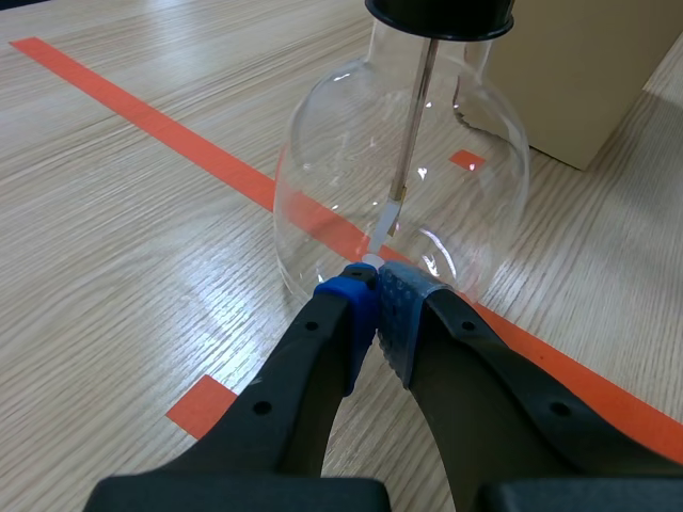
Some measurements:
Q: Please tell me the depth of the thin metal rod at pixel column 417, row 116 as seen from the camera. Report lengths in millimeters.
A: Its depth is about 116mm.
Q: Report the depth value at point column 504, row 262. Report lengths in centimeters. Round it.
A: Approximately 21cm.
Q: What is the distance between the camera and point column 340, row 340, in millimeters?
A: It's roughly 96mm from the lens.
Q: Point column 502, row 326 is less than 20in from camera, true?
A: Yes
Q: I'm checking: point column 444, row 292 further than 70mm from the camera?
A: Yes
